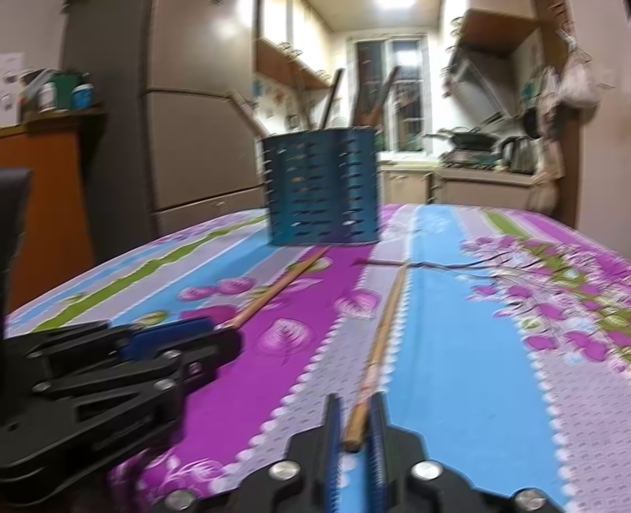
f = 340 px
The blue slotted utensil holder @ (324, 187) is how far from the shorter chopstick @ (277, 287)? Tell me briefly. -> Straight line: 16.4 cm.
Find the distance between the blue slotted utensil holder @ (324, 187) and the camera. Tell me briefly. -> 39.7 cm from the camera.
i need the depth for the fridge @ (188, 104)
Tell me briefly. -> Looks like 93.2 cm.
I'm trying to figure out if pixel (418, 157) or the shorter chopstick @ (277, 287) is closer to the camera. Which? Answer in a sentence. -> It's the shorter chopstick @ (277, 287).
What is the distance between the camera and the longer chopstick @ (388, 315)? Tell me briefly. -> Maybe 20.9 cm.
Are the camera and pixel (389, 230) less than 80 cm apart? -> yep
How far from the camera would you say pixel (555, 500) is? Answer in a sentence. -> It's about 6.6 cm away.
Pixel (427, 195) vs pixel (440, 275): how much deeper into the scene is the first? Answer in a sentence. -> That's about 256.3 cm.
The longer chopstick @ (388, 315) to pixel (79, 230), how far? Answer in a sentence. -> It comes to 99.8 cm.
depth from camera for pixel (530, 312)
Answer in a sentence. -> The camera is 19.3 cm from pixel (530, 312).
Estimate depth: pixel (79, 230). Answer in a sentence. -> It's 84.8 cm away.
